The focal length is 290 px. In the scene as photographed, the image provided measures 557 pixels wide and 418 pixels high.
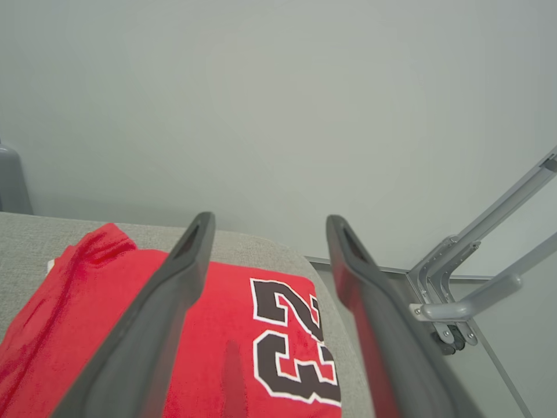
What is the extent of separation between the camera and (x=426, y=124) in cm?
53.4

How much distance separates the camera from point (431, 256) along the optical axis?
79.2cm

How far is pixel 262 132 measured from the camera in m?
0.48

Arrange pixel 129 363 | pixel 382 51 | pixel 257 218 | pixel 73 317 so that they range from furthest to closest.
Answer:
pixel 257 218
pixel 382 51
pixel 73 317
pixel 129 363

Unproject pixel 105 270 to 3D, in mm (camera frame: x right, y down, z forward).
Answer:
(-117, 41, 188)

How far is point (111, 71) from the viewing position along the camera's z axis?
37.2 cm

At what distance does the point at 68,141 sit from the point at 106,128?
6.6 cm

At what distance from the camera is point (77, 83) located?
0.37m

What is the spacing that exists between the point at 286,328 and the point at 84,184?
46.7 centimetres

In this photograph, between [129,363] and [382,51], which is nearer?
[129,363]

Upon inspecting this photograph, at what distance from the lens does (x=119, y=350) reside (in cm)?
5.8

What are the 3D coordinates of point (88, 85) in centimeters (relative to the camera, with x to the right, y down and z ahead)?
(-26.3, -17.2, 37.8)

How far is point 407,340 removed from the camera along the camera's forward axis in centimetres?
6.3

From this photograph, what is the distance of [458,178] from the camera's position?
0.66 metres

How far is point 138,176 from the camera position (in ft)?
1.64

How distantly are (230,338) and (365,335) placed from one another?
0.14 m

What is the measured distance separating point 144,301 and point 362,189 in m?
0.61

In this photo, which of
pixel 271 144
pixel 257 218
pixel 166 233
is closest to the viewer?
pixel 166 233

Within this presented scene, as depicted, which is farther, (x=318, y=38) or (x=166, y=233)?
(x=318, y=38)

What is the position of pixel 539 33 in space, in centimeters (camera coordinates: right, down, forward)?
(41.6, -28.0, 43.4)

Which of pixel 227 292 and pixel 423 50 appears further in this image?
pixel 423 50

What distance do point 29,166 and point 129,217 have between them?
182 mm

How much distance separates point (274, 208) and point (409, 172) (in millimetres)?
304
